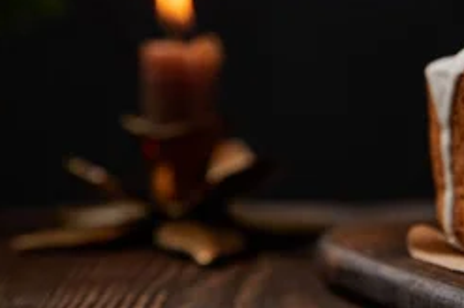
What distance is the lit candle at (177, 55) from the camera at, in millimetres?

It's about 691 millimetres away.

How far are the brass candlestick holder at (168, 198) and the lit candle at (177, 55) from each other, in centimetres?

About 4.6 centimetres.

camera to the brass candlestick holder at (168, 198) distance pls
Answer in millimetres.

689 millimetres.

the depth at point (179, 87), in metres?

Roughly 0.688 metres.

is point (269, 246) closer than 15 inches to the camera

no

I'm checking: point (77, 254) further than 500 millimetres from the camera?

yes

